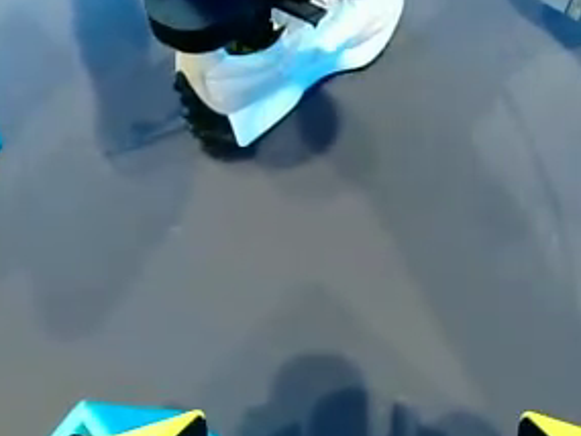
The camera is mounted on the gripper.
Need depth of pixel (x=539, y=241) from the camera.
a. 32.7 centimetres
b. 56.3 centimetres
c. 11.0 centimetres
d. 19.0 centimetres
a.
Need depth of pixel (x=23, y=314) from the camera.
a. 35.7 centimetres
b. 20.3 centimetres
a.
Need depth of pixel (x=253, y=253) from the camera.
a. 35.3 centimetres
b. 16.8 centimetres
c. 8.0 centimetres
a.
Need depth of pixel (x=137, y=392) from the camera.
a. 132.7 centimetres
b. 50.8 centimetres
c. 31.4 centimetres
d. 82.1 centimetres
c.
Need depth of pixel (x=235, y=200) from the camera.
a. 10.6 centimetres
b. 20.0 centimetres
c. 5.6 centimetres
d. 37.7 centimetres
d.
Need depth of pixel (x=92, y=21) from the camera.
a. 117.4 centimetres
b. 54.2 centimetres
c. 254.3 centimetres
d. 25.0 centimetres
b.
